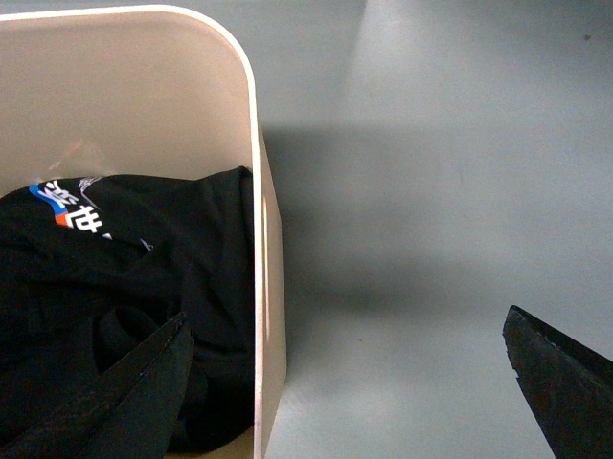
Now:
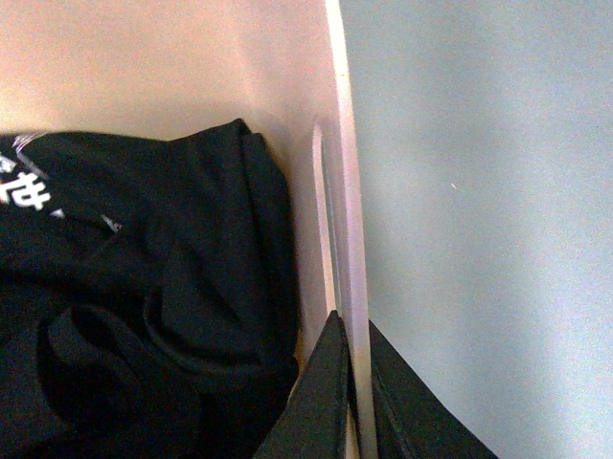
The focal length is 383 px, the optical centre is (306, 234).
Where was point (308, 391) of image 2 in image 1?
on the gripper
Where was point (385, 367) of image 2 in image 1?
on the gripper
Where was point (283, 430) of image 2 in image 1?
on the gripper
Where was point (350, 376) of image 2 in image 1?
on the gripper
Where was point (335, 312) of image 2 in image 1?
on the gripper
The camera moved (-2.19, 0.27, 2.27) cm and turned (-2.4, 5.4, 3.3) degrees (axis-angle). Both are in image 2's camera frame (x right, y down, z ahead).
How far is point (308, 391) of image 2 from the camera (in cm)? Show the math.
In image 1: it moves with the camera, so can't triangulate
Depth ≈ 7.0 cm
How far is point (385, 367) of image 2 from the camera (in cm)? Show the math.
In image 1: it moves with the camera, so can't triangulate
Depth ≈ 7.5 cm
